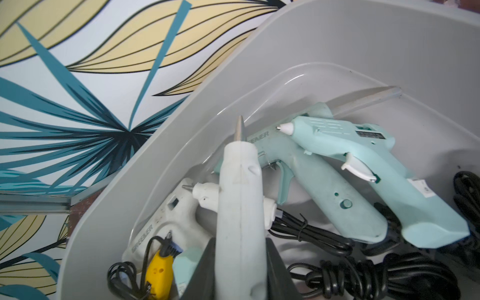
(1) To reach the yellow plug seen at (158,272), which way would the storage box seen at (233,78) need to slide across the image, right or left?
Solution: Left.
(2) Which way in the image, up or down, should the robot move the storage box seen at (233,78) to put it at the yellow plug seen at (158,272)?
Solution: Down.
